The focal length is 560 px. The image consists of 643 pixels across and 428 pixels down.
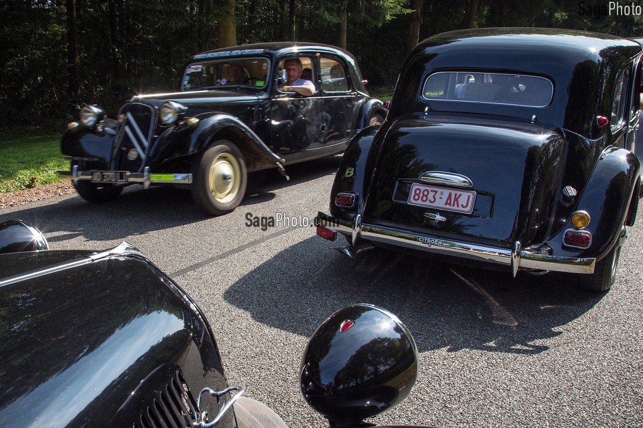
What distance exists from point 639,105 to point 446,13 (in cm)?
3118

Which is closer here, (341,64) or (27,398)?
(27,398)

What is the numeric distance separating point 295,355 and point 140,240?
2.83m

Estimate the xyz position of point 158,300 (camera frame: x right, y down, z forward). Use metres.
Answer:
(-0.45, 0.24, 1.49)

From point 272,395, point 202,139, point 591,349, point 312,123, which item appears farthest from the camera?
point 312,123

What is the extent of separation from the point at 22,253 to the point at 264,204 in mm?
5185

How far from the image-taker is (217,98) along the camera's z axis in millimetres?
7023

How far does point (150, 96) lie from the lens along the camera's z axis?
657 cm

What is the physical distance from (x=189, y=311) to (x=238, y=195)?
5.27 m

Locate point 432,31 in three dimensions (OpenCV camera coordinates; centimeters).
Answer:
(694, -1148, 3556)

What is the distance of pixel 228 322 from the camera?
377cm

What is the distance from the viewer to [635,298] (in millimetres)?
4233

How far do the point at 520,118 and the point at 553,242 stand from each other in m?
1.21

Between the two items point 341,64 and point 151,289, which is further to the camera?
point 341,64

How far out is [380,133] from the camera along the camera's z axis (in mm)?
4656

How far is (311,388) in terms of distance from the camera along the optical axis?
5.38ft

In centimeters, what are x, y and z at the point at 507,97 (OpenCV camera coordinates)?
(156, -98, 478)

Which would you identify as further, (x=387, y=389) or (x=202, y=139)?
(x=202, y=139)

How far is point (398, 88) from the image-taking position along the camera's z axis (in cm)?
535

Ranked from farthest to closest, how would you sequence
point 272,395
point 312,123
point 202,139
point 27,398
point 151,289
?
point 312,123 → point 202,139 → point 272,395 → point 151,289 → point 27,398

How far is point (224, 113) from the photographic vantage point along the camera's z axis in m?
6.73

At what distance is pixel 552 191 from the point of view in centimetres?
398

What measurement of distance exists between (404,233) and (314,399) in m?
2.52
